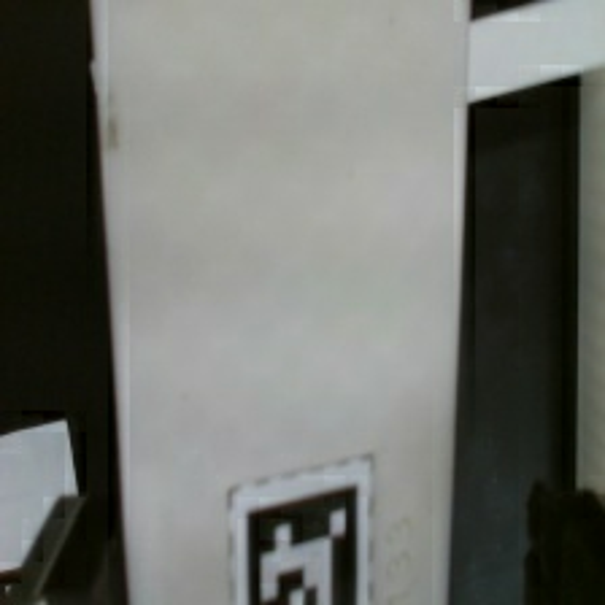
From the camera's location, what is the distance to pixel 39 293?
242mm

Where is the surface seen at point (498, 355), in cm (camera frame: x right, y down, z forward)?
(11.5, 2.0, 25.8)

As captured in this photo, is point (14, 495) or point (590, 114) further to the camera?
point (14, 495)

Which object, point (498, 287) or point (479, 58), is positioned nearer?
point (479, 58)

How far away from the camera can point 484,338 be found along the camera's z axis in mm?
256

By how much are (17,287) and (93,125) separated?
0.069 metres

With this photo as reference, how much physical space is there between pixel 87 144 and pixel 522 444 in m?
0.274

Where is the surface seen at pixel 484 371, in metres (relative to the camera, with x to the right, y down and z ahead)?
(0.108, 0.025, 0.259)

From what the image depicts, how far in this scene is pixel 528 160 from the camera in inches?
9.56

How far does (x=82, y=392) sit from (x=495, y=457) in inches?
9.88

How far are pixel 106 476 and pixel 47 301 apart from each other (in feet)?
0.221

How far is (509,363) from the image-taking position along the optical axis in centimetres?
25.9

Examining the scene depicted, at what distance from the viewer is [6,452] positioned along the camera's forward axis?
0.253 meters

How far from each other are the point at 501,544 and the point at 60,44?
0.307 metres

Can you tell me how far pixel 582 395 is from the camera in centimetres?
25.6

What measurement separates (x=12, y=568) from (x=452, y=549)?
0.276 metres

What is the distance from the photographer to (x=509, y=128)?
0.240 m

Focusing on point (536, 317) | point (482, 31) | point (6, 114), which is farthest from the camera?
point (536, 317)

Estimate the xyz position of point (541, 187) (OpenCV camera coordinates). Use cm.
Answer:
(13.4, -3.5, 24.5)

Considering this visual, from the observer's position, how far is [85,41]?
225 mm

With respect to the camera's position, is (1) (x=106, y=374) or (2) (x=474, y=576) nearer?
(1) (x=106, y=374)

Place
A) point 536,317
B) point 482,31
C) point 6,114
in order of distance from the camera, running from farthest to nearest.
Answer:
point 536,317
point 6,114
point 482,31

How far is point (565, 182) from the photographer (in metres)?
0.245
